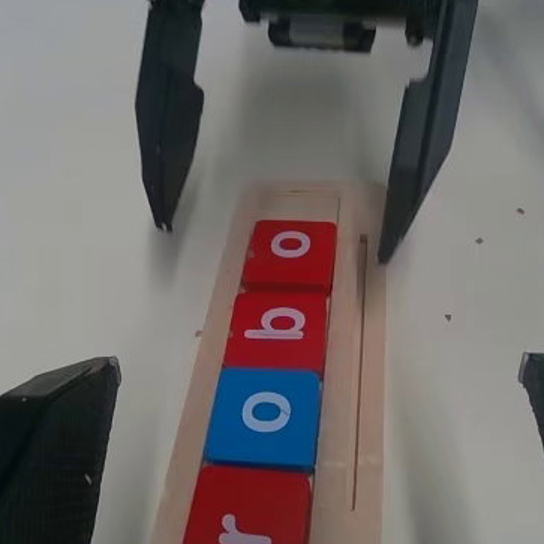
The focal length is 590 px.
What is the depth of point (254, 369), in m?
0.163
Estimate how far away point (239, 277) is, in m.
0.212
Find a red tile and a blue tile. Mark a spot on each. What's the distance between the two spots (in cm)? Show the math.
Red tile: pixel (246, 535), depth ≈ 13.6 cm
Blue tile: pixel (266, 415), depth ≈ 15.3 cm
Gap in the image plane ≈ 2.5 cm
Depth gap = 15.3 − 13.6 = 1.7 cm
Total distance = √(gap in the image plane² + depth gap²) = √(2.5² + 1.7²) = 3.0 cm
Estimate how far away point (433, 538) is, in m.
0.154
